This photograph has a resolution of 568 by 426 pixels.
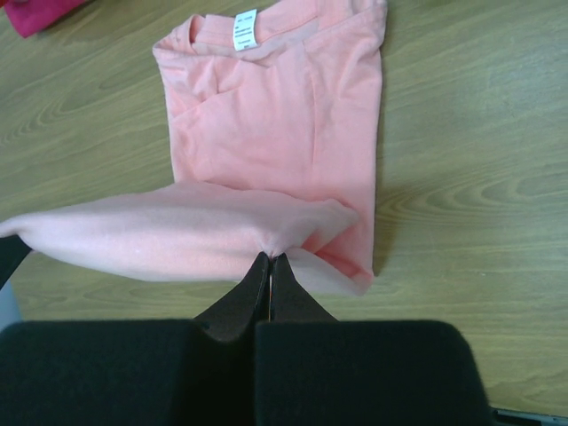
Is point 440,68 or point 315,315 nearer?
point 315,315

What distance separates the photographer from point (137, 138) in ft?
1.442

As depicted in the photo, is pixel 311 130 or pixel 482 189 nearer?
pixel 482 189

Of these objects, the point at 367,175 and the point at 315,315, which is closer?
the point at 315,315

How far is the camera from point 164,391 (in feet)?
0.103

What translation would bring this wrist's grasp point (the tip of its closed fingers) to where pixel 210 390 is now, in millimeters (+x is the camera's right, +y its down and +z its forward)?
(-4, 4, -102)

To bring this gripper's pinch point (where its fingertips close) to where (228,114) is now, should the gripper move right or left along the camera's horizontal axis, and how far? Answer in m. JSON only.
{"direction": "left", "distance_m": 0.053}

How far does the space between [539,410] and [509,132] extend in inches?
9.01

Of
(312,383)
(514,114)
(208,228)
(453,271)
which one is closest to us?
(312,383)

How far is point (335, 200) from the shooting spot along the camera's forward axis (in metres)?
0.313

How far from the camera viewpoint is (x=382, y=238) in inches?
12.53

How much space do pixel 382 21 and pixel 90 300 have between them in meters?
0.568

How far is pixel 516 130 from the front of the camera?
10.04 inches

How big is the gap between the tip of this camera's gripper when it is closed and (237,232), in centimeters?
2.3

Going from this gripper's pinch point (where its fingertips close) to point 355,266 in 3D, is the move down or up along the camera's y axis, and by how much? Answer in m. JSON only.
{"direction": "down", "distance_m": 0.027}

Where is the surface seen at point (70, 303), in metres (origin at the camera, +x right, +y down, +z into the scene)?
(-0.371, 0.153, 0.593)

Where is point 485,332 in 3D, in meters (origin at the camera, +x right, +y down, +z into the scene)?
(0.169, 0.100, 0.293)

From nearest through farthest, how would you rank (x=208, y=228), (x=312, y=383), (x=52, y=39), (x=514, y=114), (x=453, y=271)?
(x=312, y=383), (x=208, y=228), (x=514, y=114), (x=453, y=271), (x=52, y=39)

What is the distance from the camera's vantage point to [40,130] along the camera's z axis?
0.534m

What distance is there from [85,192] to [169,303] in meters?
0.211

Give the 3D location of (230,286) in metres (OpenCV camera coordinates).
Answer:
(-0.067, 0.085, 0.414)

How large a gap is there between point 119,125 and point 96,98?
55 mm

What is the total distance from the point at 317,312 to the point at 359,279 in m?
0.242

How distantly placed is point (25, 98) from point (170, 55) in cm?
34.0

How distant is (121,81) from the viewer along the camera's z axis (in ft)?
1.419

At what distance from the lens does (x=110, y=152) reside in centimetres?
46.8

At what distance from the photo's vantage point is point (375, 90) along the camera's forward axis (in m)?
0.290
